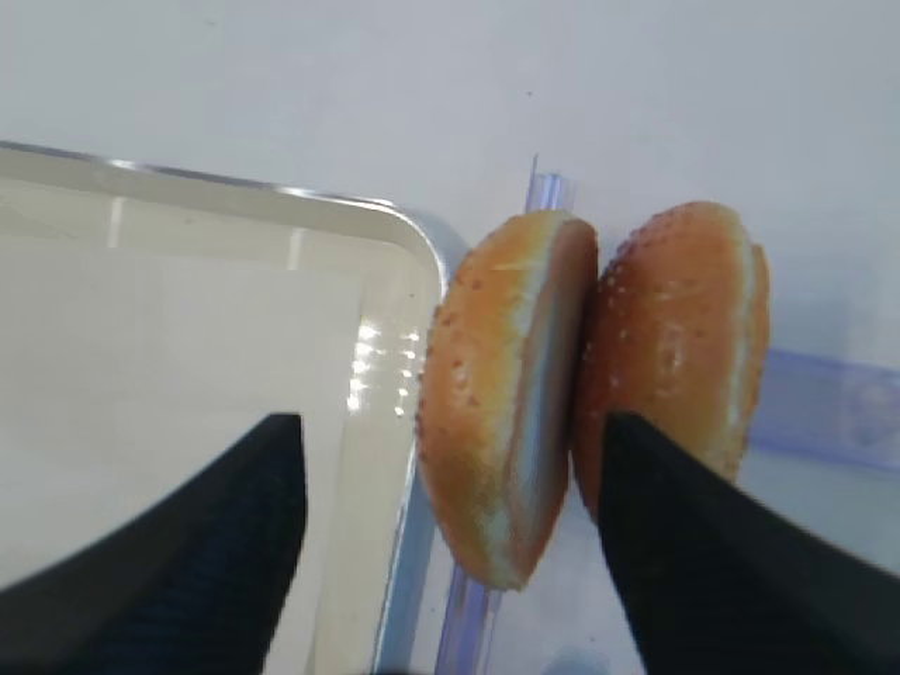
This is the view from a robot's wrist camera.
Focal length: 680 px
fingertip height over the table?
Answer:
around 122 millimetres
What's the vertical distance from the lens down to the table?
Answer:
around 245 millimetres
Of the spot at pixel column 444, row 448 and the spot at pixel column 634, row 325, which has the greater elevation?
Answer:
the spot at pixel column 444, row 448
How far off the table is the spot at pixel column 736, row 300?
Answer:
around 94 millimetres
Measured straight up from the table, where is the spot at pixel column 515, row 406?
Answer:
around 111 millimetres
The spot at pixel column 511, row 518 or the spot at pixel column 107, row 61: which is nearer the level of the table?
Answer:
the spot at pixel column 107, row 61
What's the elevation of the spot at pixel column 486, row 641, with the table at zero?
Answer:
around 0 millimetres
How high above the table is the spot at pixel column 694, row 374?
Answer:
around 96 millimetres
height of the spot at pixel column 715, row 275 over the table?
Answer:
around 91 millimetres
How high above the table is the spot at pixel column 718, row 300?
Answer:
around 94 millimetres
